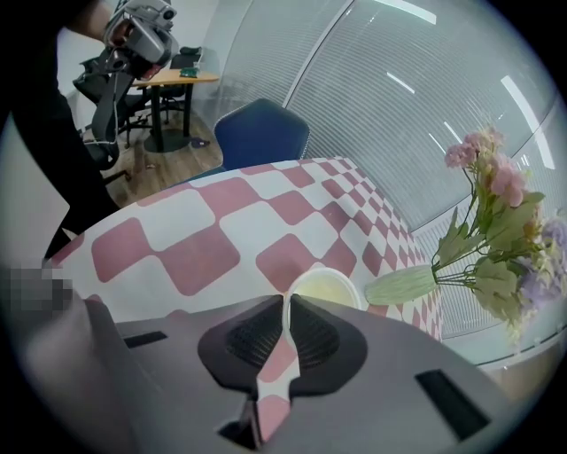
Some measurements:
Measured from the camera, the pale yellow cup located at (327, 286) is 5.0 in away.
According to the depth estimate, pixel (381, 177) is 24.2 in from the camera.
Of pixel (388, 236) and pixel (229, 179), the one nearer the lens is pixel (229, 179).
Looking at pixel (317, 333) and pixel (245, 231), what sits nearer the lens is pixel (317, 333).
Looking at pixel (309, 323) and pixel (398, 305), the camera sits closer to pixel (309, 323).
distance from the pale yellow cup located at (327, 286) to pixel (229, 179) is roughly 8.9 in
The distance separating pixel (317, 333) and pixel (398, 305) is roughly 14.0 in.
